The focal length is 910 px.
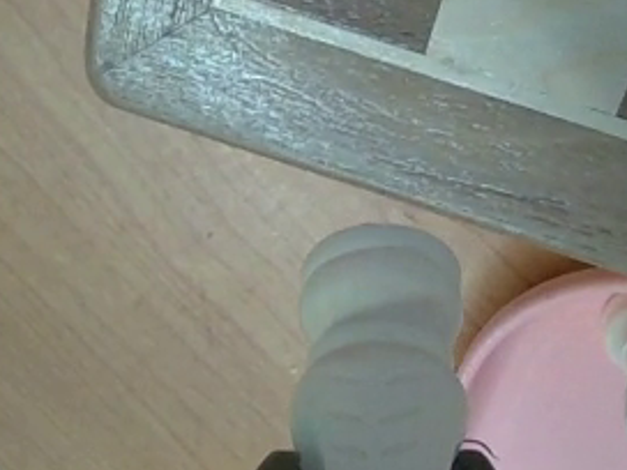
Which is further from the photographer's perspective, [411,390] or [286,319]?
[286,319]

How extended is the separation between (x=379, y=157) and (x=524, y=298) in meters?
0.044

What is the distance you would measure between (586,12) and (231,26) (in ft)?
0.178

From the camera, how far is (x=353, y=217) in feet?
0.587

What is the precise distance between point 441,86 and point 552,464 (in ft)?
0.314

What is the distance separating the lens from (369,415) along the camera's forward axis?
8.4 centimetres

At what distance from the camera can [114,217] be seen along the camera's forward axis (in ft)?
0.625

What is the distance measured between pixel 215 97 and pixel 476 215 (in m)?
0.046

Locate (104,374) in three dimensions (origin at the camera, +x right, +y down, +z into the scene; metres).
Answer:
(-0.047, 0.031, 0.210)

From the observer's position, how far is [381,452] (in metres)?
0.082

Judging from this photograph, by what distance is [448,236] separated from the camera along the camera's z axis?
177mm

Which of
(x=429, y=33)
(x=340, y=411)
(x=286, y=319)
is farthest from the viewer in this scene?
(x=286, y=319)

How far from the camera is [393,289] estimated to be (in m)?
0.094

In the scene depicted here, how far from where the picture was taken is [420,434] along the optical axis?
83mm

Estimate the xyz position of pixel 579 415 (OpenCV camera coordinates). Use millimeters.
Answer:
(55, 37, 186)

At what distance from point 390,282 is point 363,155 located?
5.5cm

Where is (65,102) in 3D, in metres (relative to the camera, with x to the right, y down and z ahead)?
(-0.049, -0.026, 0.181)

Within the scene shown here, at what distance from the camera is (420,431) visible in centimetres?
8.3

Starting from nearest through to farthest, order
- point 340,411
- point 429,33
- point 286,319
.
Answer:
point 340,411 → point 429,33 → point 286,319

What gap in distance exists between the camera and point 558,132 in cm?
13.7

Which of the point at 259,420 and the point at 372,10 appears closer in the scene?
the point at 372,10

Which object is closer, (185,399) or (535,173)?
(535,173)
